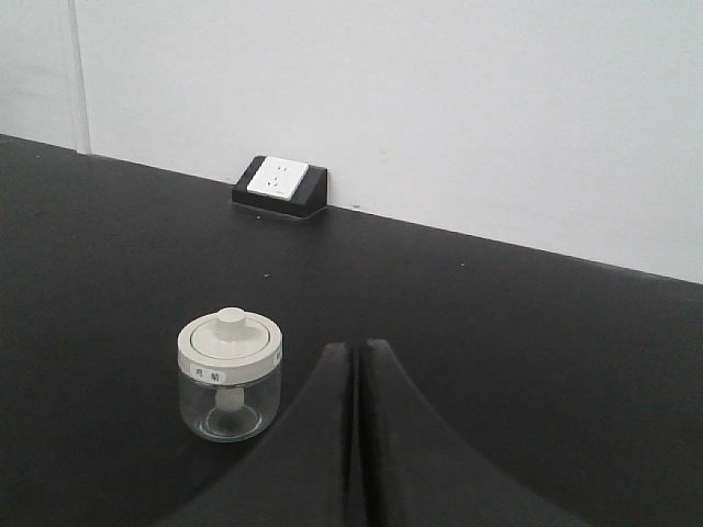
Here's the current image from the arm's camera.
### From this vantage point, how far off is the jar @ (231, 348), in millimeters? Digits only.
421

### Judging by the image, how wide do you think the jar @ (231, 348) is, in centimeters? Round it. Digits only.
8

